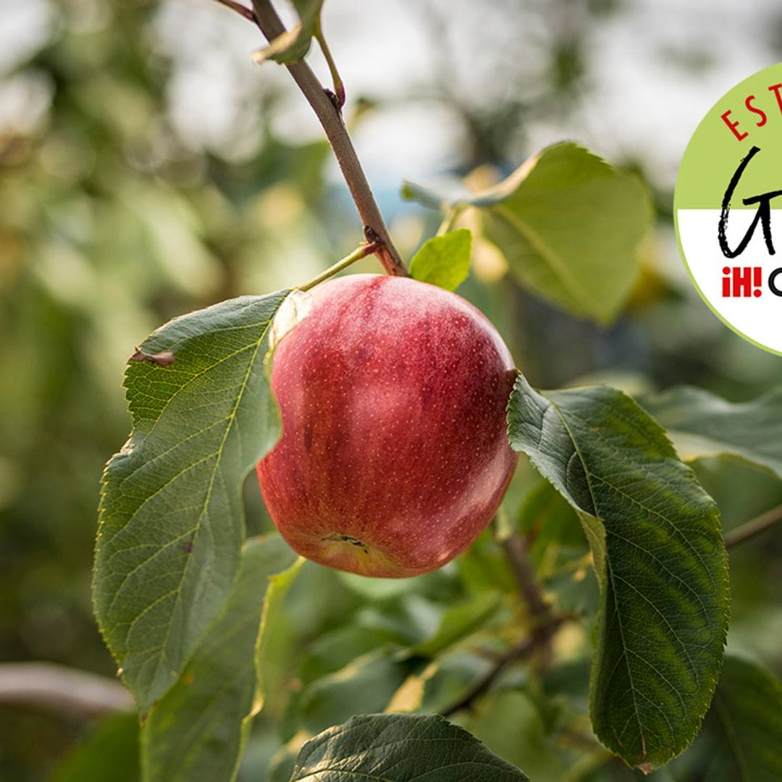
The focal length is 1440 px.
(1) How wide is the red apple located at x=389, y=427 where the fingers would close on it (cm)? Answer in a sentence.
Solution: It's about 7.7 centimetres across.
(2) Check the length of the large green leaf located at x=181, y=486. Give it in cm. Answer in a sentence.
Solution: It's about 10.0 centimetres long.
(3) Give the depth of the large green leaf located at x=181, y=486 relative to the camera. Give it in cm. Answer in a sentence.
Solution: It's about 34.9 centimetres away.
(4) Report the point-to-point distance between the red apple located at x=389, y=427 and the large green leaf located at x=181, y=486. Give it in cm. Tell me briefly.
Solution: 5.5 centimetres
